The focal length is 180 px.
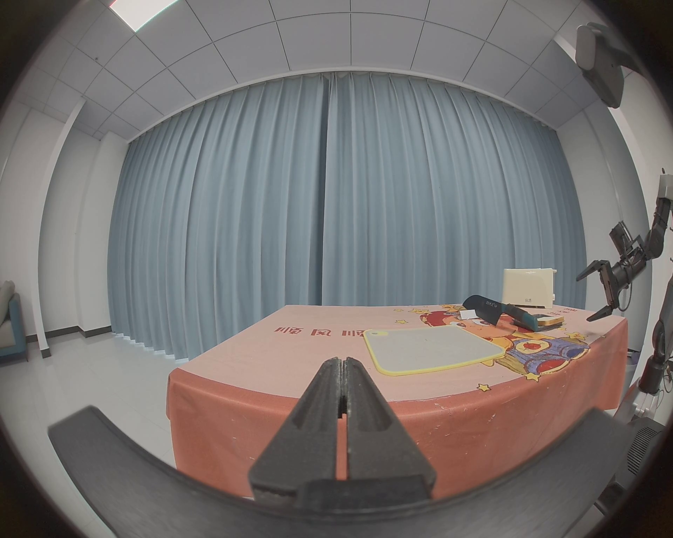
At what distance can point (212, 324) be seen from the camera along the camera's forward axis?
1247 mm

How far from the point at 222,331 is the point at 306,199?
3.867 feet

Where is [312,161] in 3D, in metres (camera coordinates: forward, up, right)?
(1.179, 0.770, -0.160)

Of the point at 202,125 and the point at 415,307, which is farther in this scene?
the point at 202,125

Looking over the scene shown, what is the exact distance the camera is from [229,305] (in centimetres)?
123.9

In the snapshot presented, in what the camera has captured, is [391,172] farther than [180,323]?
No

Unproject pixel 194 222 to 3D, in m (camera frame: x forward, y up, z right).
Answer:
(1.254, 0.392, -1.165)

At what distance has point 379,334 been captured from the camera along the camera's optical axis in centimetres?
39.4

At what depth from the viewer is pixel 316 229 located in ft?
3.886

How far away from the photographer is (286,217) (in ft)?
3.895

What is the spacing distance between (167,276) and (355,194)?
1740mm

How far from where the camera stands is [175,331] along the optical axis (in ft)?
4.194

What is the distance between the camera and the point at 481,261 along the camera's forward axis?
1140mm

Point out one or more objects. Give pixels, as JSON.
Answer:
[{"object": "cream toaster", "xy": [528, 288]}]

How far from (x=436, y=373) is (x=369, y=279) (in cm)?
99.5

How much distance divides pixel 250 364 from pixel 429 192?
4.635 feet

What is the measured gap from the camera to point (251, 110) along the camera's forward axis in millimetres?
1214

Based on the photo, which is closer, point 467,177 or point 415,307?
point 415,307
